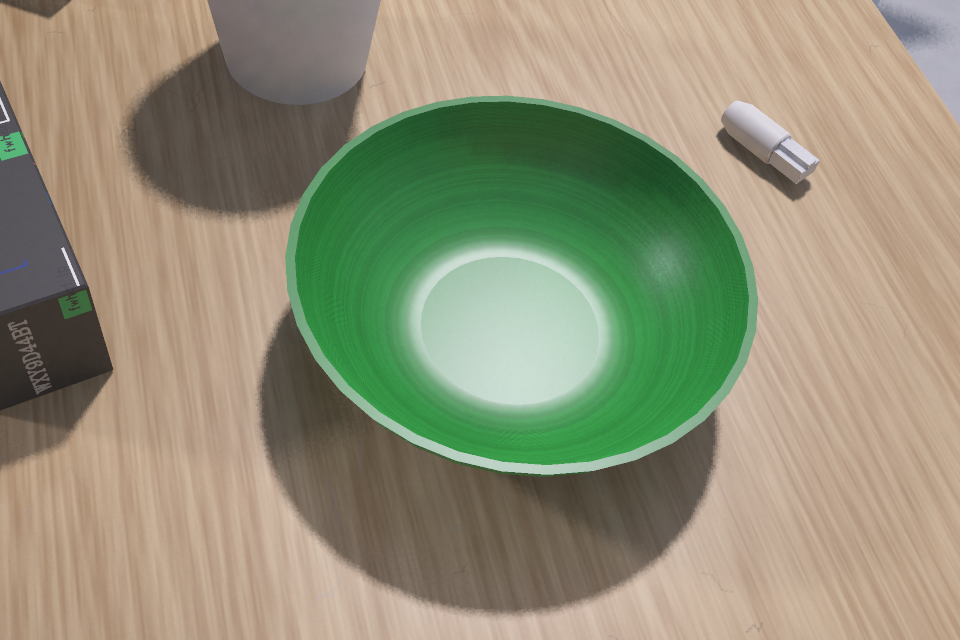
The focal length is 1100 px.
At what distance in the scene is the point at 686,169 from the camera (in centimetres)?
38.5

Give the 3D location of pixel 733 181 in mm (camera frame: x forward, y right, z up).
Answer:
(441, 101, 55)

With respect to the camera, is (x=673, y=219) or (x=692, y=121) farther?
(x=692, y=121)

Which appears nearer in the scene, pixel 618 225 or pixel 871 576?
pixel 871 576

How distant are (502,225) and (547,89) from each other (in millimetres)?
84

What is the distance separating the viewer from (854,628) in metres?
0.34

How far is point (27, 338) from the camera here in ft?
1.07

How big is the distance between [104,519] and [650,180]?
21.5 cm

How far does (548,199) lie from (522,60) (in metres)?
0.09

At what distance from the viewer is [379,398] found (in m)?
0.34

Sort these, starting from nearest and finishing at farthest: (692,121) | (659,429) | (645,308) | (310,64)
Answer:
(659,429), (645,308), (310,64), (692,121)

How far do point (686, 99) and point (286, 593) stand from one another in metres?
0.27

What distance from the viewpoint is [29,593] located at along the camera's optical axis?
1.035 ft

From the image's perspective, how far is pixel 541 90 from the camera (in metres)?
0.46

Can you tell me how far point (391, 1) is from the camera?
1.581 ft

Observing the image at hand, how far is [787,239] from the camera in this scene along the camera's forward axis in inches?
16.78

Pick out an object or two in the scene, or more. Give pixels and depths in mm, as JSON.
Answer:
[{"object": "bowl", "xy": [521, 285], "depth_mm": 394}]

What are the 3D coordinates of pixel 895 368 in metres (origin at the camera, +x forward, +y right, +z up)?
(0.396, 0.149, -0.017)
